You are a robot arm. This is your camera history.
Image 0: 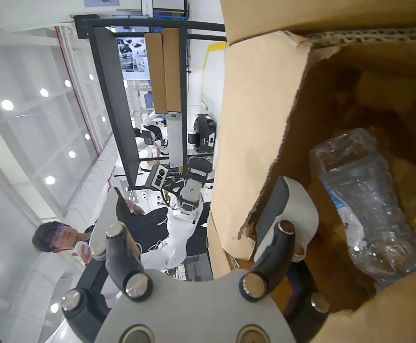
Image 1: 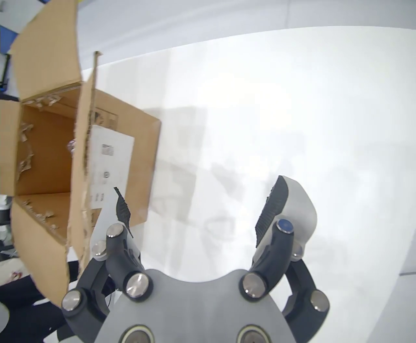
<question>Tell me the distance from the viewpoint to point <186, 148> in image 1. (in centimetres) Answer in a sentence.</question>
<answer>Point <186, 148> in image 1 has a depth from the camera of 31.6 cm.</answer>
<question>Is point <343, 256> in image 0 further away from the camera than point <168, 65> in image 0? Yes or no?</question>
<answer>no</answer>
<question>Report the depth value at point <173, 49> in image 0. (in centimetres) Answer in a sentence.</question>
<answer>Along the camera's viewing axis, point <173, 49> in image 0 is 58.1 cm out.</answer>
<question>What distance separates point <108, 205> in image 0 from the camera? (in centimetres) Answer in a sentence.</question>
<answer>Point <108, 205> in image 0 appears at a camera distance of 9.7 cm.</answer>
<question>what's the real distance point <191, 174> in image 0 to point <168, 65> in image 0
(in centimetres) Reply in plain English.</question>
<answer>Straight-line distance, point <191, 174> in image 0 to point <168, 65> in image 0: 50.5 cm.</answer>
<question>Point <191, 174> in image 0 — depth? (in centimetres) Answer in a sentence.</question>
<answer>The camera depth at point <191, 174> in image 0 is 37.8 cm.</answer>
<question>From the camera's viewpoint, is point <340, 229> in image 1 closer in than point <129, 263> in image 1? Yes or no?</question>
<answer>no</answer>
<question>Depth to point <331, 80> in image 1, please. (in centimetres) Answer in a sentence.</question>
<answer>Relative to the camera, point <331, 80> in image 1 sits at a depth of 21.2 cm.</answer>
